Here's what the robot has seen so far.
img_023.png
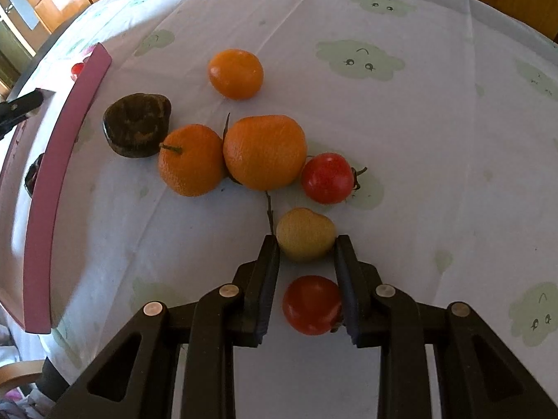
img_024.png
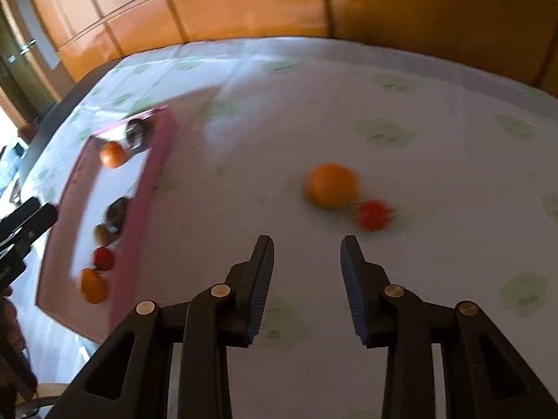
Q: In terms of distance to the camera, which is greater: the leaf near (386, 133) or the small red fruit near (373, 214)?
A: The leaf sits farther back.
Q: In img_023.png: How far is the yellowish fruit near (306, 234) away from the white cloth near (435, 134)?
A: approx 0.101 meters
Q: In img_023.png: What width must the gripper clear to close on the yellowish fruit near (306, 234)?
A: Just about 0.027 meters.
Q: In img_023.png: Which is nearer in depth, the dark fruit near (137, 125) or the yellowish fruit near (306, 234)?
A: The yellowish fruit is closer to the camera.
